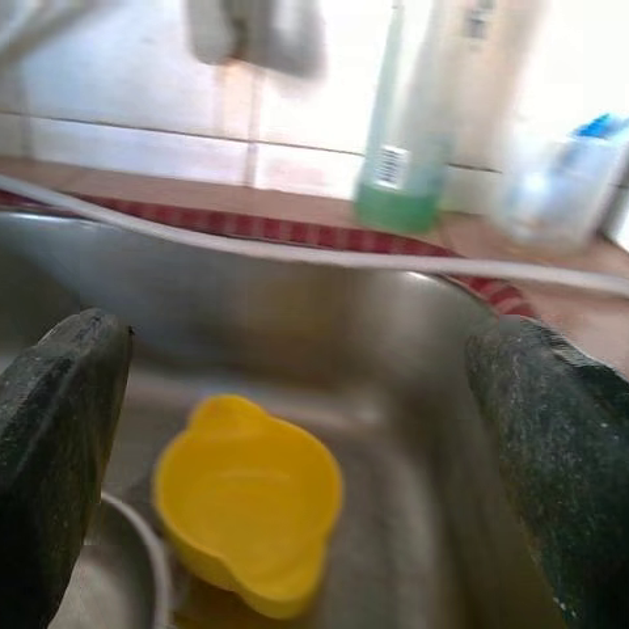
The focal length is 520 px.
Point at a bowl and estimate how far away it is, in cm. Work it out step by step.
Position in the image: (245, 501)
Edges: (160, 457), (327, 545)
Size in the image = sqrt((327 - 160)^2 + (545 - 457)^2) = 189 px
Physical size: about 10.7 cm
Depth = focal length * physical size / size in the image = 520 * 10.7 / 189 = 29.4 cm
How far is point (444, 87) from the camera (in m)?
0.328
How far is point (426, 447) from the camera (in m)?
0.360
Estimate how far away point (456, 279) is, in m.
0.334
